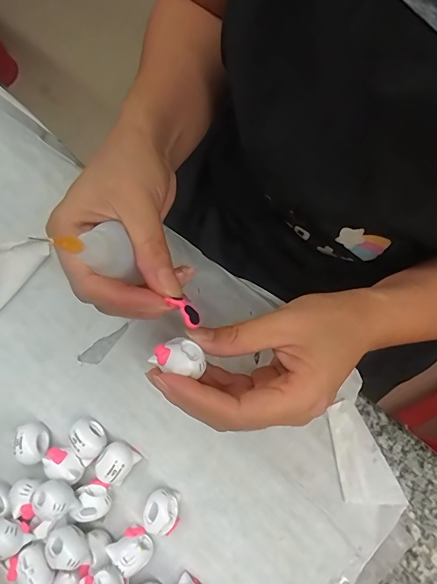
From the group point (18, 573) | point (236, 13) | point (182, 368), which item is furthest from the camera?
point (236, 13)

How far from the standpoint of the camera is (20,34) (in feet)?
4.272

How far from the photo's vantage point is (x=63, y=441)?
0.254 meters

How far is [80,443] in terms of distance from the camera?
23.5cm

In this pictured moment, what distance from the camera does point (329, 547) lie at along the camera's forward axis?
24.1cm

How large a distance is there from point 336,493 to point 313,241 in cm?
18.1

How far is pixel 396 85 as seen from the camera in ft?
0.665

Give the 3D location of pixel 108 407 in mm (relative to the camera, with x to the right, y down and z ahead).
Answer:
(-73, 77, 258)

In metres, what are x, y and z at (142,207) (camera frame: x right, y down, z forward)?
(-0.038, -0.041, 0.194)

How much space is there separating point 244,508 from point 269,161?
233 mm

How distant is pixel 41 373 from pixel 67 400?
0.027 meters

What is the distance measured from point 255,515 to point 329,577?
0.057 metres

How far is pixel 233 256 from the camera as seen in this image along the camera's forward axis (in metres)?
0.412

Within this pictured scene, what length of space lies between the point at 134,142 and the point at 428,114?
14.7cm

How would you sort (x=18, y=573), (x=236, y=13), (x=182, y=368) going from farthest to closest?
(x=236, y=13), (x=18, y=573), (x=182, y=368)

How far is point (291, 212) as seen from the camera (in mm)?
299

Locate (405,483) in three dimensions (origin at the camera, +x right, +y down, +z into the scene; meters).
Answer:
(0.122, 0.125, 0.256)

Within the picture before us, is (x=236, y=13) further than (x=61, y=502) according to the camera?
Yes

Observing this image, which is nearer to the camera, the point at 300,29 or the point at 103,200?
the point at 103,200

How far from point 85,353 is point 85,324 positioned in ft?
0.067

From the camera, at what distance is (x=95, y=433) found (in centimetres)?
24.2

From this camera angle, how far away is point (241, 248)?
403 millimetres

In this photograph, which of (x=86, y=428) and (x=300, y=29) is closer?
(x=300, y=29)
